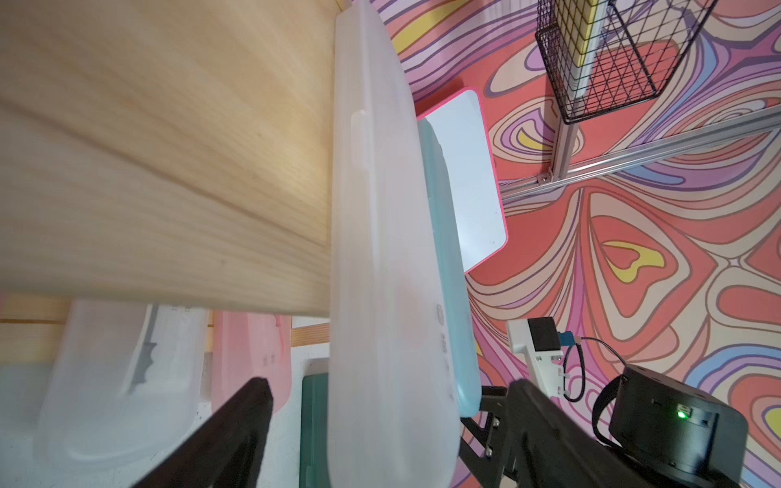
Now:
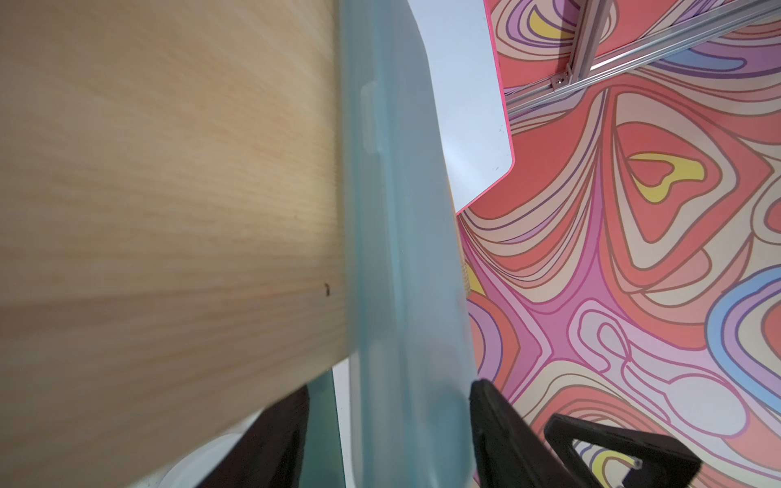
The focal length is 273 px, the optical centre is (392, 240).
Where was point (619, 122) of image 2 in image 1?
[593, 215]
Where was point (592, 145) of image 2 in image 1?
[572, 231]
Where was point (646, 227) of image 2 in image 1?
[621, 303]
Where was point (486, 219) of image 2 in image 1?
[484, 285]
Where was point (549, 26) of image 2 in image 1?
[533, 141]
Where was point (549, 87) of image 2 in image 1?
[536, 182]
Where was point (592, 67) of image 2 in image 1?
[568, 171]
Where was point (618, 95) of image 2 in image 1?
[591, 194]
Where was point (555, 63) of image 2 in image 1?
[539, 166]
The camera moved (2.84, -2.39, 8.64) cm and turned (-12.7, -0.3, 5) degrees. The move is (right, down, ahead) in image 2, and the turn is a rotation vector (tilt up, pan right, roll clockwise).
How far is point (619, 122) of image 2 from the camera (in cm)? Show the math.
In image 1: (593, 215)
Lens distortion: small
Without the rotation = (593, 215) rotated by (12.7, 0.3, -5) degrees = (600, 132)
Parallax in x = 600 - 619 = -19 px
Pixels from centre = 600 - 392 = 208 px
Depth = (focal length * move right - pixels from centre * move ahead) / parallax = (273 * 2.84 - 208 * 8.64) / (-19) = (775.32 - 1797.12) / (-19) = -1021.8 / (-19) = 53.8 cm
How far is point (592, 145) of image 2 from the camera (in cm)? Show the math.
In image 1: (572, 231)
Lens distortion: small
Without the rotation = (572, 231) rotated by (12.7, 0.3, -5) degrees = (577, 152)
Parallax in x = 577 - 592 = -15 px
Pixels from centre = 577 - 392 = 185 px
Depth = (focal length * move right - pixels from centre * move ahead) / parallax = (273 * 2.84 - 185 * 8.64) / (-15) = (775.32 - 1598.4) / (-15) = -823.08 / (-15) = 54.9 cm
